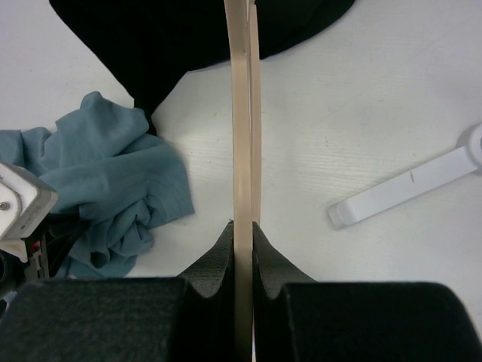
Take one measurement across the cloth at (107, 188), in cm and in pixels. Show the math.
Physical span ≈ 19.2 cm
Endpoints: (65, 116), (145, 251)
Span in the image = sqrt((145 - 65)^2 + (251 - 116)^2) = 157 px
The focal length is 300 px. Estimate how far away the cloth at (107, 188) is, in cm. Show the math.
Distance = focal length * physical span / span in the image = 300 * 19.2 / 157 = 36.7 cm
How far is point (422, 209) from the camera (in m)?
0.340
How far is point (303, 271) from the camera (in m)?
0.366
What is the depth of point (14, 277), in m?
0.232
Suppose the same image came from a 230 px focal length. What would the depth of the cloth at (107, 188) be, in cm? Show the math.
Distance = focal length * physical span / span in the image = 230 * 19.2 / 157 = 28.1 cm
